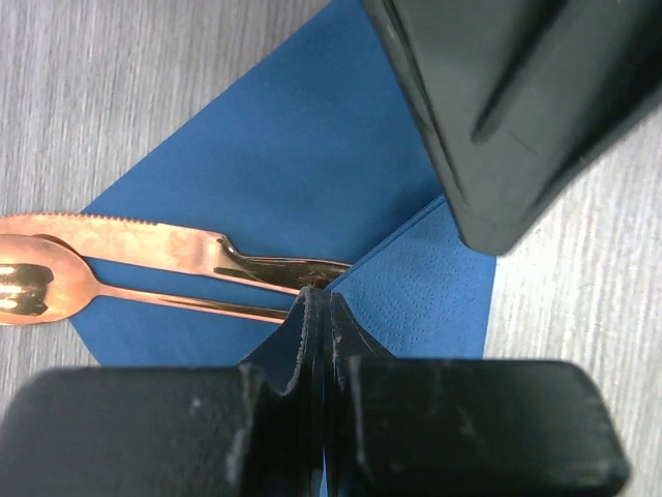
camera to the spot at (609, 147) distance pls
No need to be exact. 8 centimeters
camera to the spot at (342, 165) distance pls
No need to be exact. 17 centimeters
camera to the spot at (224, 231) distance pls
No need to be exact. 17 centimeters
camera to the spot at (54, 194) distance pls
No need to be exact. 18 centimeters
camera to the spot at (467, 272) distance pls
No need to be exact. 15 centimeters
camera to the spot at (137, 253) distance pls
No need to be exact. 17 centimeters
